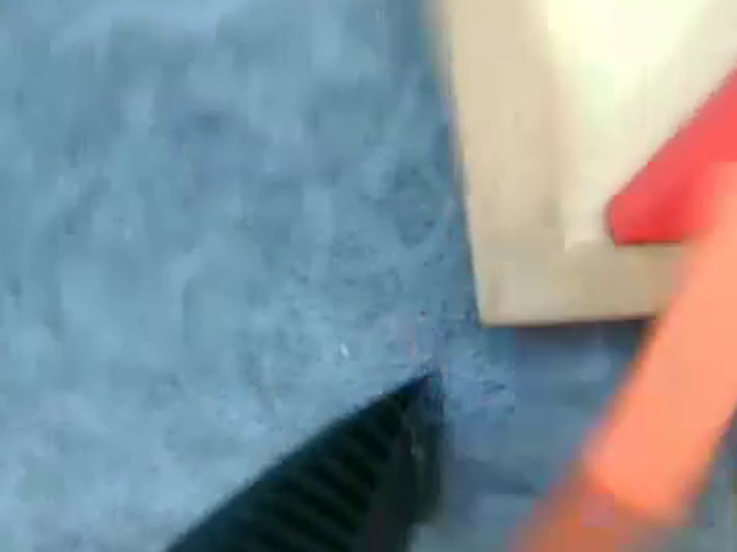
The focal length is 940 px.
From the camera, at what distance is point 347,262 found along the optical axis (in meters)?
0.112

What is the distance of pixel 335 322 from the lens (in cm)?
11.6

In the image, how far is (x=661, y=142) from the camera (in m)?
0.096

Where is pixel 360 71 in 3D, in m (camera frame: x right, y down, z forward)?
(-0.001, -0.022, 0.102)

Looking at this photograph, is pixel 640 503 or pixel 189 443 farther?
pixel 189 443

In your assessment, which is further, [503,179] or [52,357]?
[52,357]

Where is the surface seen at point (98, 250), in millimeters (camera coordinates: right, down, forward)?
(-32, -3, 116)

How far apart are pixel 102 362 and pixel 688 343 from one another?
0.071 meters

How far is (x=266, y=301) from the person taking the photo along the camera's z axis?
0.379 ft

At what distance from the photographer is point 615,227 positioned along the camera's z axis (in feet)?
0.323

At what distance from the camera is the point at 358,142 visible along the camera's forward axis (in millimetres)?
106

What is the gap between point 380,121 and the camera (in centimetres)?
10.4

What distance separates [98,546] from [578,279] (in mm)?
77

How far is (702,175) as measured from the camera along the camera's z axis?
93 mm

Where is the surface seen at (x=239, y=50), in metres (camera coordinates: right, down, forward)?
(-0.014, -0.024, 0.103)

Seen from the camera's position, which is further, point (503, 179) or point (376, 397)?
point (376, 397)

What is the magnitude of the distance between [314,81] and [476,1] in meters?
0.022

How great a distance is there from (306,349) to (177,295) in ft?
0.055

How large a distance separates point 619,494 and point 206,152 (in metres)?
0.060

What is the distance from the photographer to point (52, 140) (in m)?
0.111

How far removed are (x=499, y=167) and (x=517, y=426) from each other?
0.125 ft
